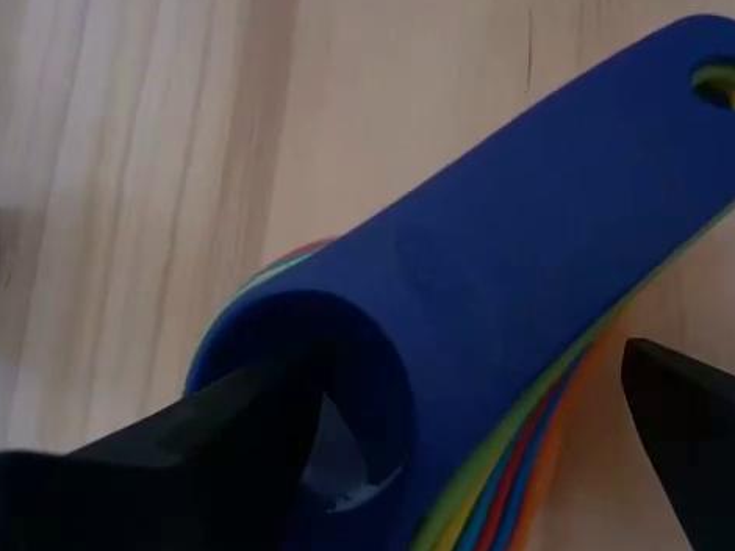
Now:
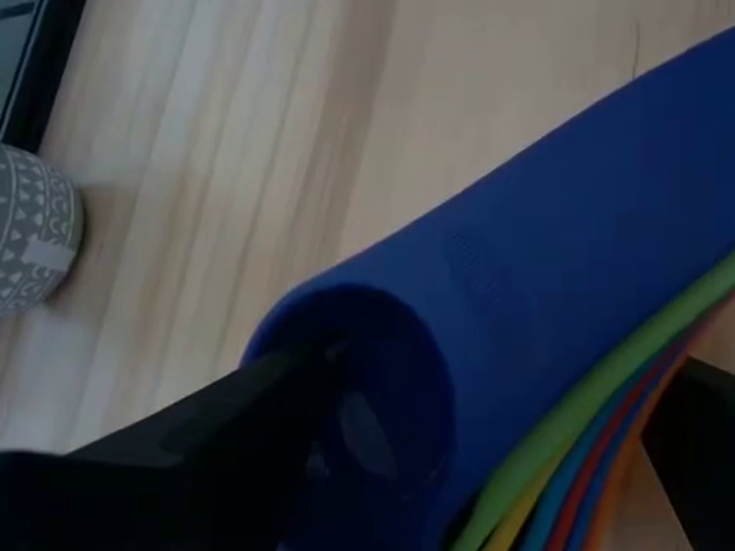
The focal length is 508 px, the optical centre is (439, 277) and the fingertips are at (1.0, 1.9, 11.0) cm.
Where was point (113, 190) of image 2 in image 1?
[16, 212]
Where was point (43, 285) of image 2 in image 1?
out of view
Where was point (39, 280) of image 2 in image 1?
out of view
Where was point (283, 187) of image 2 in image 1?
[200, 195]
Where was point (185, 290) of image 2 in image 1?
[106, 311]
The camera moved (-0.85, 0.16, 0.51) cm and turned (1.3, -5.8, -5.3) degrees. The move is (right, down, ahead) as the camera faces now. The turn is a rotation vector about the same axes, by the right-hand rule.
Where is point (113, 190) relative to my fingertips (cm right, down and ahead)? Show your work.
Same point in image 1: (16, 212)
Lens distortion: small
Corrected for the turn = (16, 212) rotated by (-1.3, 5.8, 5.3) degrees = (104, 194)
Disparity in x = 104 − 113 = -9 px, too small to triangulate
Depth ≈ 27.9 cm
Right of the camera ≈ -18.1 cm
Down from the camera ≈ -4.8 cm
From the fingertips = (right, down, depth) − fingertips = (-18.1, -4.8, 27.9) − (1.0, 1.9, 11.0) = (-19.1, -6.7, 16.9) cm
Between the fingers? no
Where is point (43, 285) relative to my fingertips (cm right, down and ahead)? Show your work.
Same point in image 1: out of view, so can't triangulate
Depth ≈ 26.4 cm
Right of the camera ≈ -20.9 cm
Down from the camera ≈ 0.4 cm
From the fingertips = (right, down, depth) − fingertips = (-20.9, 0.4, 26.4) − (1.0, 1.9, 11.0) = (-21.9, -1.5, 15.4) cm
Between the fingers? no
